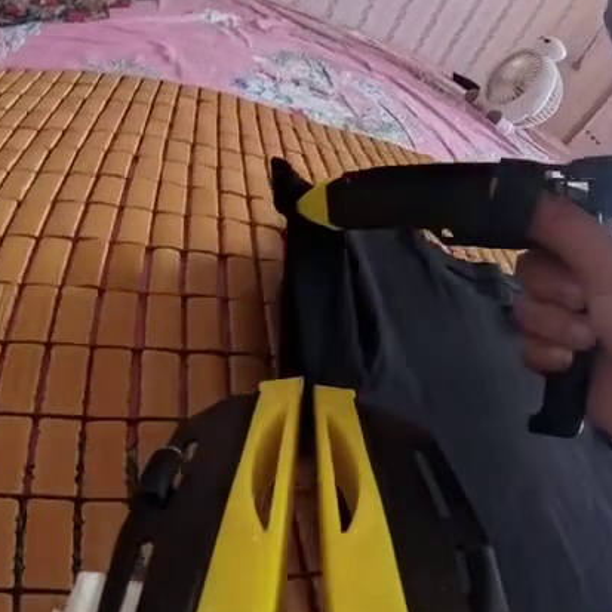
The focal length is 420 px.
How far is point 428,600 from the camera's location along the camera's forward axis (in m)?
0.056

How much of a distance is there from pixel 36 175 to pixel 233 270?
174mm

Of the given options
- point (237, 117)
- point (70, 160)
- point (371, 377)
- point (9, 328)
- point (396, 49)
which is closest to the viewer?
point (9, 328)

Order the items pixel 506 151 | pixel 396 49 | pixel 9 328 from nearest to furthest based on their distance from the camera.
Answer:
1. pixel 9 328
2. pixel 506 151
3. pixel 396 49

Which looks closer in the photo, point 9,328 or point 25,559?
point 25,559

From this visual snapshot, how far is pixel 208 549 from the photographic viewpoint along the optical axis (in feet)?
0.216

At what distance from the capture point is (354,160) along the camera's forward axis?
0.480 meters

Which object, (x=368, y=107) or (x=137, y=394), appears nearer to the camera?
(x=137, y=394)

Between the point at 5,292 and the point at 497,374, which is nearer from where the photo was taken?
the point at 5,292

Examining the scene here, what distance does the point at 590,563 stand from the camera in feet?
0.665

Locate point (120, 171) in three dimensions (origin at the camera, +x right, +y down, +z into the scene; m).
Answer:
(-0.143, -0.109, 0.304)

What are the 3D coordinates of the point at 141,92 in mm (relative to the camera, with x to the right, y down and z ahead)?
(-178, -239, 415)

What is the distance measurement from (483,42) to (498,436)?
178.6 centimetres

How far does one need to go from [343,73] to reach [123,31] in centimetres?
41.3

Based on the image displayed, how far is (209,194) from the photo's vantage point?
0.319m

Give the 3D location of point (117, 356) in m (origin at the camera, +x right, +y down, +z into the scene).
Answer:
(-0.095, 0.023, 0.198)

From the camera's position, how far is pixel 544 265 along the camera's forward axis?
6.14 inches

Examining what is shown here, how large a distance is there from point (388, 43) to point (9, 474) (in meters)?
1.649

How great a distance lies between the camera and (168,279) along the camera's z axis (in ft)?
0.805

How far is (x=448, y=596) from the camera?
0.057 m

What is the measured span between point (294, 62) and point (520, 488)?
2.486 ft

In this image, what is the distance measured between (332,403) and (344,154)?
0.423 m

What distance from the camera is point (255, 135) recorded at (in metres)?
0.425
